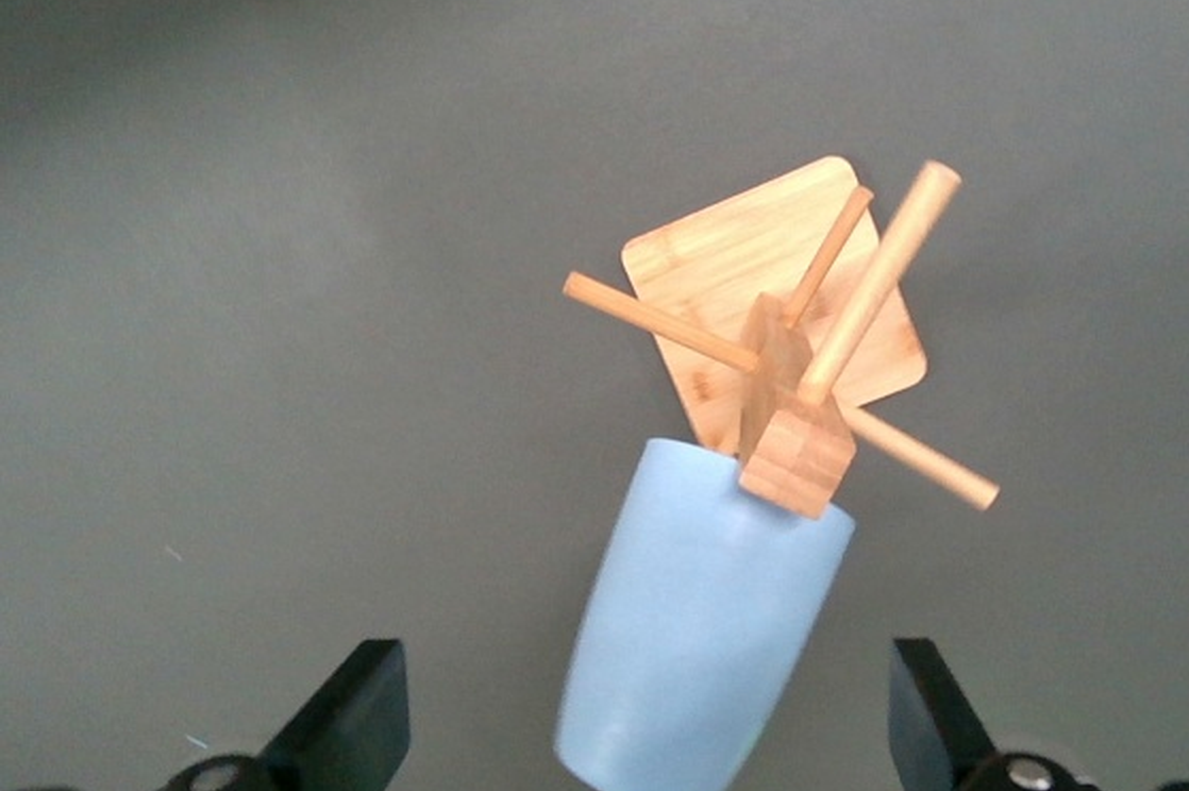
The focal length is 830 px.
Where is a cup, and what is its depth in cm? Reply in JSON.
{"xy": [715, 577], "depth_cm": 23.5}
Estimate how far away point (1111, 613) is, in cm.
58.6
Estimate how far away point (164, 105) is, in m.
0.56
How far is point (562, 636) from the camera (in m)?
0.62
